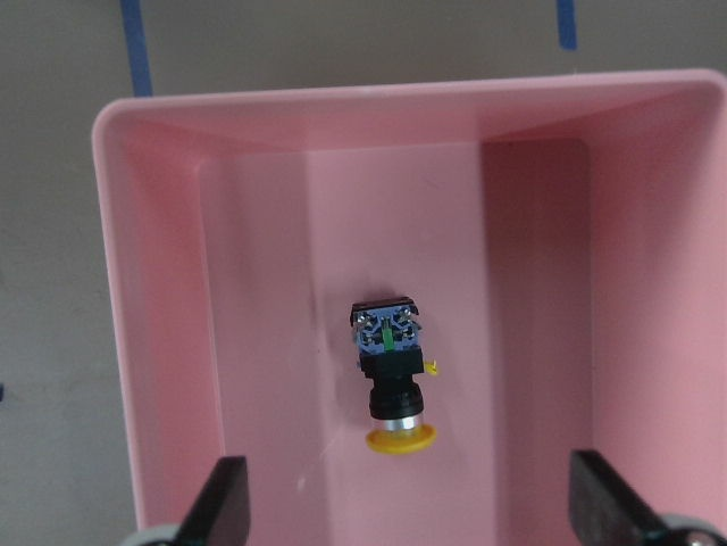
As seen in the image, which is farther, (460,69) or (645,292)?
(460,69)

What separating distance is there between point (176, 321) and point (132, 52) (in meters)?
0.146

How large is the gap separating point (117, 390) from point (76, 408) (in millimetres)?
26

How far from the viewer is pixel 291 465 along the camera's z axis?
30.1cm

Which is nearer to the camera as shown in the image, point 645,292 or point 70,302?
point 645,292

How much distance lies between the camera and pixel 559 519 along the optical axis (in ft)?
1.033

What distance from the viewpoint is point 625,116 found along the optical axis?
0.241 m

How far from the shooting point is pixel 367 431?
11.90 inches

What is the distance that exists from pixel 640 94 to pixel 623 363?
0.140 metres

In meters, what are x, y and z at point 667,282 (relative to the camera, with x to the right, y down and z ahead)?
(0.139, 0.004, 0.241)

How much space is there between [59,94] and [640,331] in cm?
32.4

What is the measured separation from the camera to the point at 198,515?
0.114 meters

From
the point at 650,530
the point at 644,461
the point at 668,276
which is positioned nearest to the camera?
the point at 650,530

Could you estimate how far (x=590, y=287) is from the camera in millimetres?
300

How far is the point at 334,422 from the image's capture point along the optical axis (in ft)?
0.986

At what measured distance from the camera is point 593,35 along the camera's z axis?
285mm

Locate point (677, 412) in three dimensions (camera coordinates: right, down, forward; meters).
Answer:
(0.145, 0.064, 0.243)

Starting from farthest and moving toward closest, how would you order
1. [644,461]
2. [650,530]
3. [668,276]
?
1. [644,461]
2. [668,276]
3. [650,530]

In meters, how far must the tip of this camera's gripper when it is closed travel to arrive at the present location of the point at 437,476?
0.162

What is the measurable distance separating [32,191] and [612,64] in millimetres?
322

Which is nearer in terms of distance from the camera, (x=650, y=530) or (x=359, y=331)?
(x=650, y=530)

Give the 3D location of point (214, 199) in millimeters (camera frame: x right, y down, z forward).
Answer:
(-81, -40, 283)

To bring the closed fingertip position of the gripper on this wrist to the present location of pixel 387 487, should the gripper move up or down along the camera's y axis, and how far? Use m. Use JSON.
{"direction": "down", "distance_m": 0.066}

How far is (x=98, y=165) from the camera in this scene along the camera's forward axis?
18.7cm

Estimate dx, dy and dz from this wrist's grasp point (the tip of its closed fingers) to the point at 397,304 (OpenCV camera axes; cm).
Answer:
(0.4, -4.3, 10.8)

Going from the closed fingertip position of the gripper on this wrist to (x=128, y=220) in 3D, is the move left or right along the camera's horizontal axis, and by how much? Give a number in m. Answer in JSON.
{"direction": "left", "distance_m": 0.101}

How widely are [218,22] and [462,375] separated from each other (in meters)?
0.234
